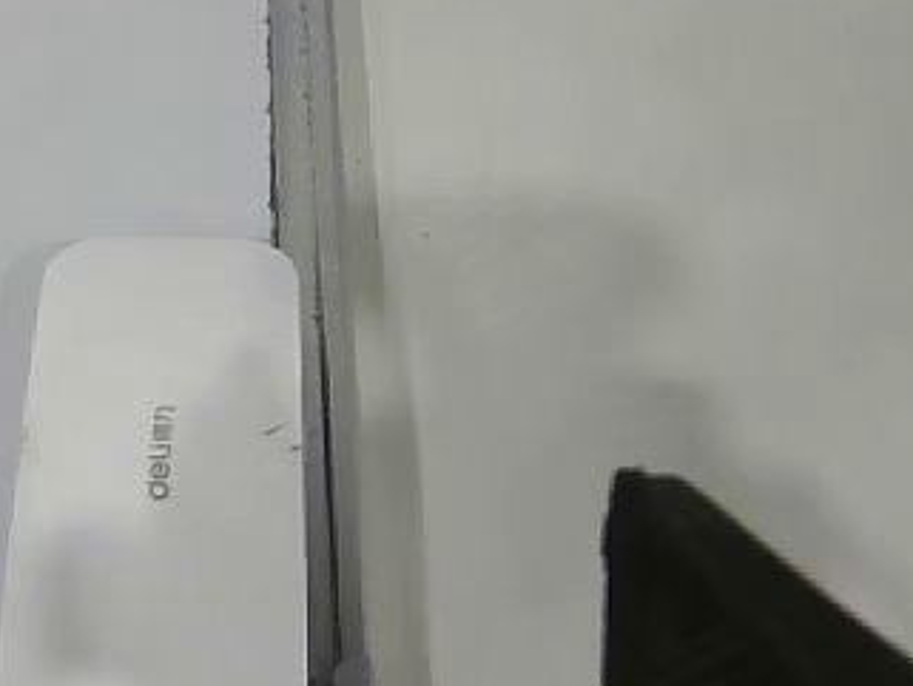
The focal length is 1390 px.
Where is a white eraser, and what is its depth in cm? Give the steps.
Pixel: (152, 621)
Edges: (12, 522), (302, 522)
Apparent size = 302 - 12 = 290 px
Physical size ≈ 6.0 cm
Distance from the camera = focal length × physical size / apparent size = 1390 × 6.0 / 290 = 28.8 cm
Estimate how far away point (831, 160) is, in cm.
40.8
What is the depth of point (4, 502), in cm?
32.6
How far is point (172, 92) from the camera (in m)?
0.405
